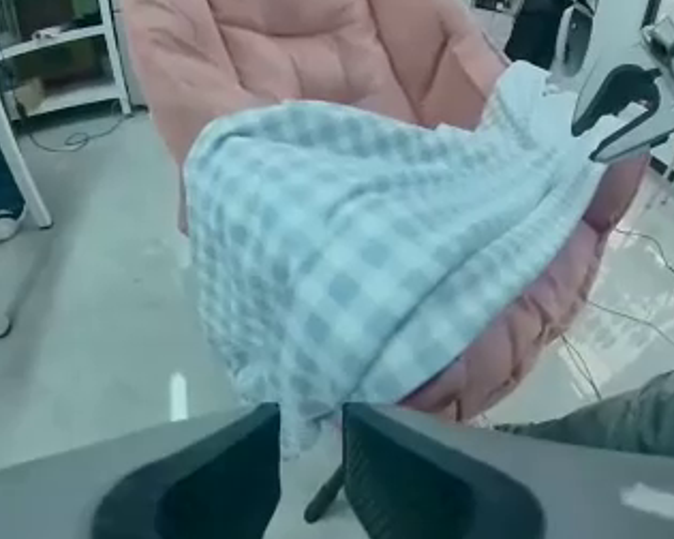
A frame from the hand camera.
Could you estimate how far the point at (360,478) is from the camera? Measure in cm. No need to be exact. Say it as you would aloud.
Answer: Ten centimetres.
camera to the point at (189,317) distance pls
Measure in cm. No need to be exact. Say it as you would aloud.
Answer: Eighty centimetres.
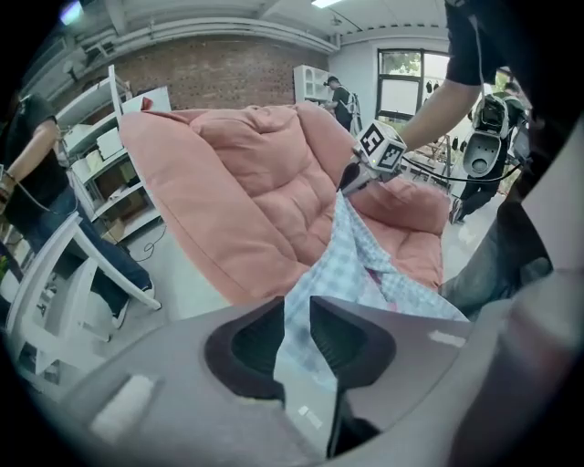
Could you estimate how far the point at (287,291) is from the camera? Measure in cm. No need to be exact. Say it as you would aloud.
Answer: Twelve centimetres.
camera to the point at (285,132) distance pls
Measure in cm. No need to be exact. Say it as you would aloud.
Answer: Thirty-three centimetres.
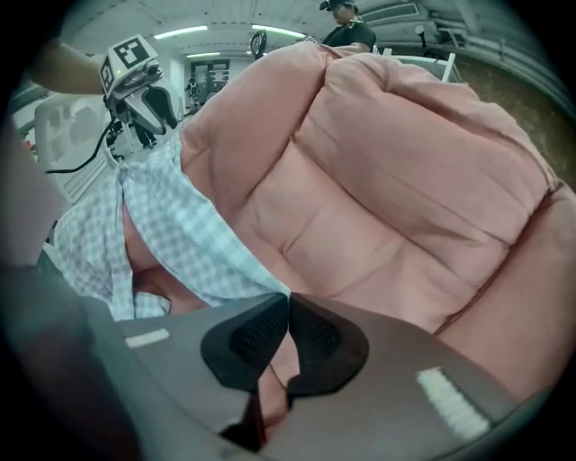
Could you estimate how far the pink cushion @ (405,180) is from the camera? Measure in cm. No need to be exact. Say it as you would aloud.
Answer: Eleven centimetres.
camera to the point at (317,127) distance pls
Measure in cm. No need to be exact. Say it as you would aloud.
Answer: Seventeen centimetres.
